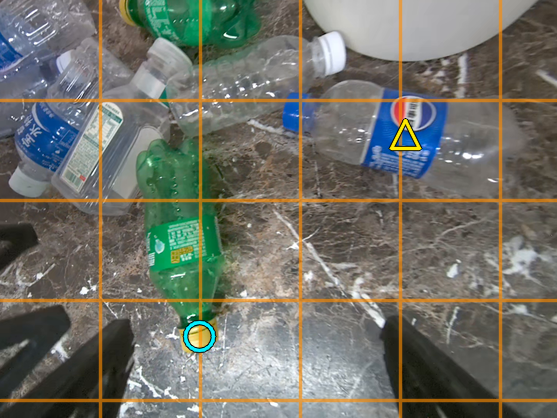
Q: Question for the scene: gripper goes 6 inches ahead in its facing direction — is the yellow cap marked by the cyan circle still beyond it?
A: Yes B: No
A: B
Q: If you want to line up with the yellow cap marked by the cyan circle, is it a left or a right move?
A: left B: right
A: A
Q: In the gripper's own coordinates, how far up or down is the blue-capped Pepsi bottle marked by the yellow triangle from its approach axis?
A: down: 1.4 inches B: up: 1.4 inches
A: B
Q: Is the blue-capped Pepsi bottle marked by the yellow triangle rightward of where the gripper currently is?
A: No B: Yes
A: B
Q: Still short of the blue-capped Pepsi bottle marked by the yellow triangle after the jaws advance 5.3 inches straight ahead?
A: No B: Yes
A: A
